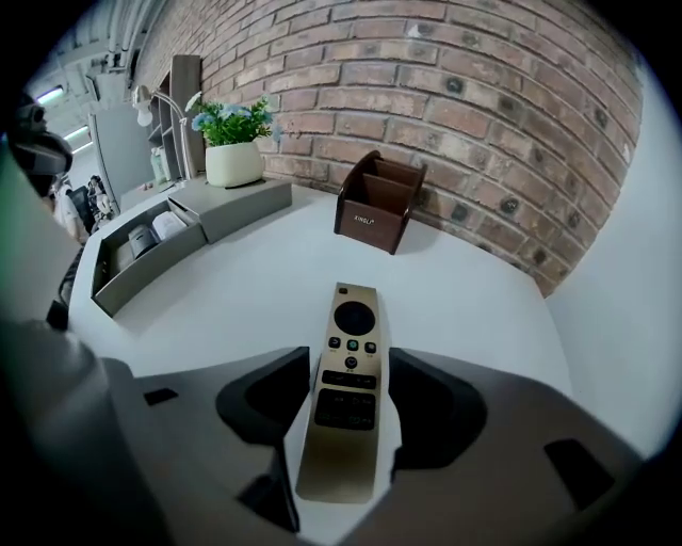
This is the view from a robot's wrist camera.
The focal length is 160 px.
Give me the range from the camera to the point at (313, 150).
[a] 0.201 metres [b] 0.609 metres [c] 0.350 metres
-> c
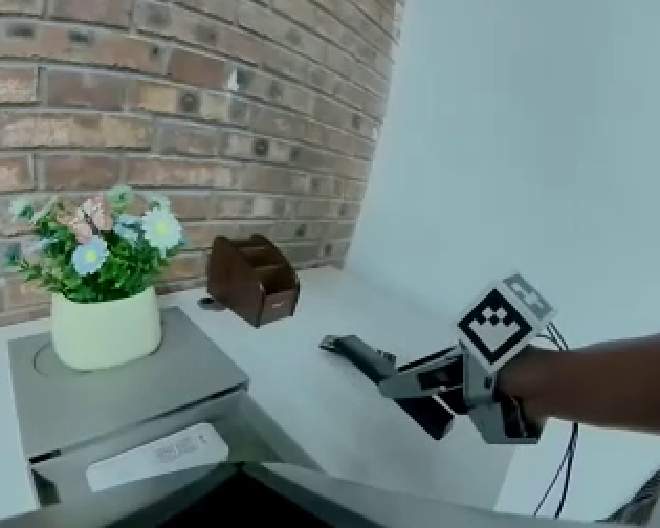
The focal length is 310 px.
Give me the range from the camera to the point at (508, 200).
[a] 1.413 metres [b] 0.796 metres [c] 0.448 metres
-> b
